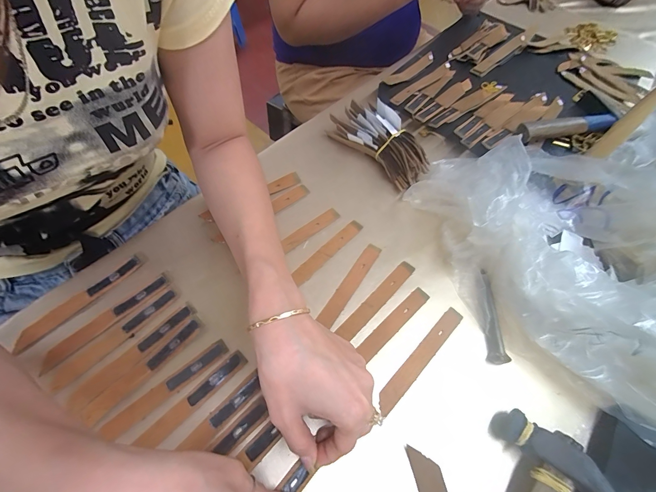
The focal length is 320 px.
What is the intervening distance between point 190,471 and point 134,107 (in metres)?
0.24

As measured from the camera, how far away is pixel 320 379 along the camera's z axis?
0.708 feet

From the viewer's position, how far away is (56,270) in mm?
384

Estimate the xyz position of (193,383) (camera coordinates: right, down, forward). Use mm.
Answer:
(-118, 121, 281)

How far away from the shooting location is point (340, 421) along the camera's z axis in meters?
0.21

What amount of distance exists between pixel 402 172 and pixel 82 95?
0.32m

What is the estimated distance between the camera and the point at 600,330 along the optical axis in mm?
254

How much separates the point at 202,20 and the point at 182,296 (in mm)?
236

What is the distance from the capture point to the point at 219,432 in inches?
10.28

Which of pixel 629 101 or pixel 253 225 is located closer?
pixel 253 225

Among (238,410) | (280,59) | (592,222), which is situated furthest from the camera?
(280,59)

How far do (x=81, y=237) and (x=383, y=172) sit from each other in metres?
0.36

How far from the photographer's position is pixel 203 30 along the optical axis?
23.4cm

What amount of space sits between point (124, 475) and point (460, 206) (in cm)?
35.1

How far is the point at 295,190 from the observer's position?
393mm

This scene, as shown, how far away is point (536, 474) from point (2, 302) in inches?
21.89

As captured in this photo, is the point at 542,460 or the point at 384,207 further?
the point at 384,207

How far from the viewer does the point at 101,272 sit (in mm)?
326

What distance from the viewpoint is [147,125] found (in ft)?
0.82

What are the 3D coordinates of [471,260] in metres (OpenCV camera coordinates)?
(0.155, 0.015, 0.345)

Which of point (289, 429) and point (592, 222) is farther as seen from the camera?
point (592, 222)

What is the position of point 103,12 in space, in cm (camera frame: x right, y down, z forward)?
(-13.1, -13.6, 18.6)

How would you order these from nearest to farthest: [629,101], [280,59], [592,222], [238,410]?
[238,410], [592,222], [629,101], [280,59]
